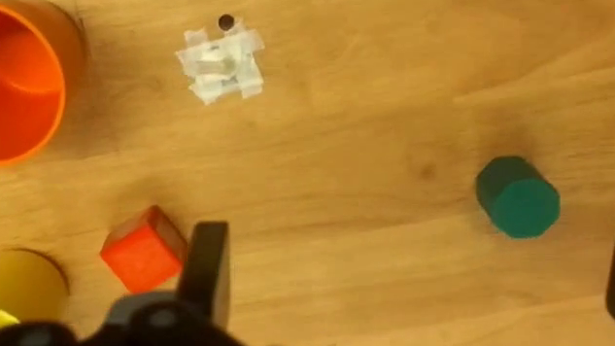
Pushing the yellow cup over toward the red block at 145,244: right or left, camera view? right
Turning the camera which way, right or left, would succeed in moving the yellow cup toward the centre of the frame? left
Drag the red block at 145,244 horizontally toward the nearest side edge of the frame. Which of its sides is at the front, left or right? left
